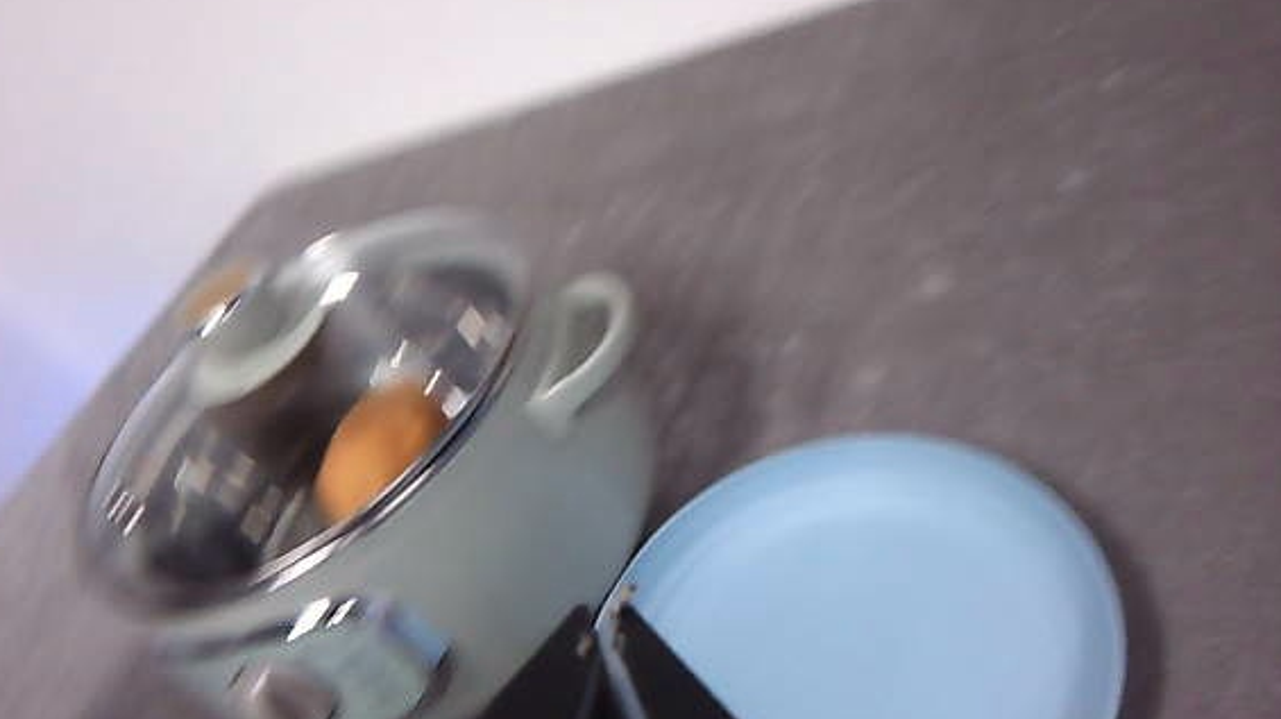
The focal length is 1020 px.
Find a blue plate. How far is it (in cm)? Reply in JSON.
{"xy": [894, 606], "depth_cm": 39.6}
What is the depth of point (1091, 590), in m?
0.351
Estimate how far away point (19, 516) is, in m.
0.830
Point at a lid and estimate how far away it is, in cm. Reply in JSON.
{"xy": [209, 506], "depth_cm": 50.6}
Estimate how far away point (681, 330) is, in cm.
58.2
